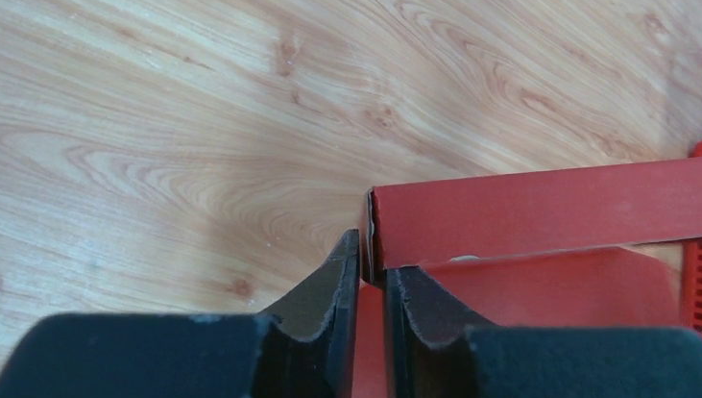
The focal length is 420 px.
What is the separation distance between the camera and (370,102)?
1.099 feet

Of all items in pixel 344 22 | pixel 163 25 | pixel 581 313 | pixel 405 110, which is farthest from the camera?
pixel 405 110

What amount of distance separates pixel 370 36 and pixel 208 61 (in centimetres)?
13.0

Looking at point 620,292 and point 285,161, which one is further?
point 285,161

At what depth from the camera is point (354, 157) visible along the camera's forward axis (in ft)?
1.076

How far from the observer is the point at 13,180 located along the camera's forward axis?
0.794ft

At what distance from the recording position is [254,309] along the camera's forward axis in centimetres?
29.3

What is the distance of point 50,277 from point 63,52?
132 mm

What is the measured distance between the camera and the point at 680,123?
52.0cm

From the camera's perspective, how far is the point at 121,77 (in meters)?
0.265

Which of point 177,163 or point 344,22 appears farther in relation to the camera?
point 344,22

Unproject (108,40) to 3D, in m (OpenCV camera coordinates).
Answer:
(-0.150, -0.098, 0.262)

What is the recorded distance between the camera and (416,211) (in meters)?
0.129

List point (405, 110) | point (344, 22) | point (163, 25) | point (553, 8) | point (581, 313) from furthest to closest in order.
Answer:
1. point (553, 8)
2. point (405, 110)
3. point (344, 22)
4. point (163, 25)
5. point (581, 313)

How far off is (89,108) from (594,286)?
0.295 meters

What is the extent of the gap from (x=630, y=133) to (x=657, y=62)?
11.6cm

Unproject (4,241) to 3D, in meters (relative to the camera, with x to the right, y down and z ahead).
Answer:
(-0.192, 0.024, 0.239)

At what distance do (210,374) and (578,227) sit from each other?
12.8 centimetres

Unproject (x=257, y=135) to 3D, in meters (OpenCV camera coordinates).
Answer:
(-0.066, -0.045, 0.298)

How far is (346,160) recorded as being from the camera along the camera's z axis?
0.325m

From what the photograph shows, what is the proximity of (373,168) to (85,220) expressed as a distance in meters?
0.196

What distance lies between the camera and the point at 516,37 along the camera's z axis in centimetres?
40.4
